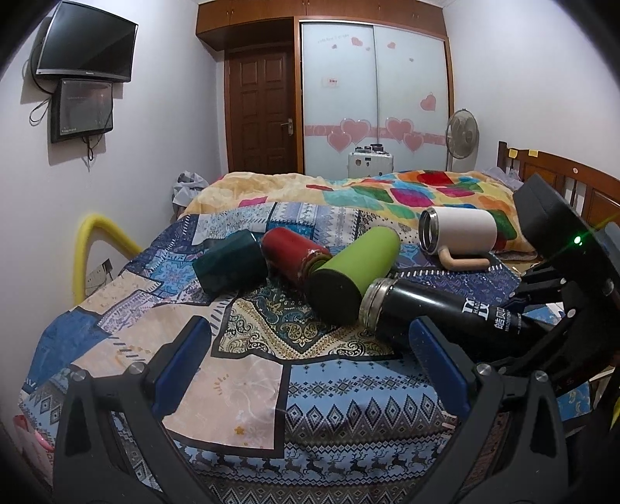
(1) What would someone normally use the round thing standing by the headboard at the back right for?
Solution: It's a fan, normally used to blow air around and keep people cool.
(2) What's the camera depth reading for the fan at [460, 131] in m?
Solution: 1.427 m
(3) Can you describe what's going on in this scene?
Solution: Several drink containers in different colours are lying on their sides on a patchwork-patterned cloth, with the gripper's fingers reaching in from the bottom. Behind them is a bedroom with a colourful bedspread, a wooden door and a wardrobe with sliding doors. A TV is mounted on the wall at the left.
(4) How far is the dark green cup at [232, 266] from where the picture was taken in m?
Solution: 0.284 m
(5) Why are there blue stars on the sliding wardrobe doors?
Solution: The decorations on those doors are actually pink hearts, not blue stars.
